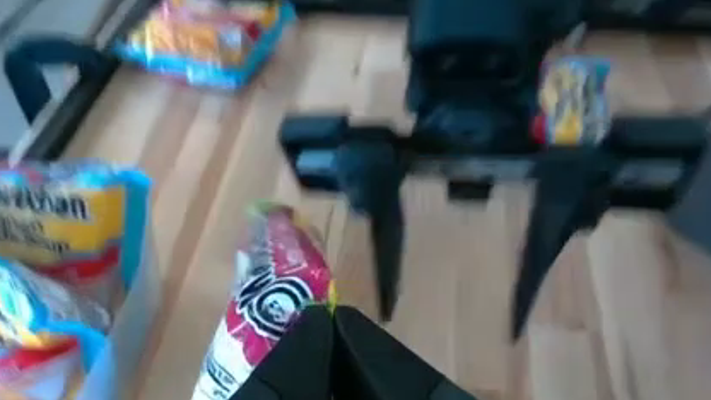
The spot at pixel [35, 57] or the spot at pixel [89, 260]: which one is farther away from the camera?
the spot at pixel [35, 57]

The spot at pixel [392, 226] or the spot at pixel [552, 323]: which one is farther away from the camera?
the spot at pixel [552, 323]

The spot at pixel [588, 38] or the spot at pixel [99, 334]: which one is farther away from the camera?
the spot at pixel [588, 38]

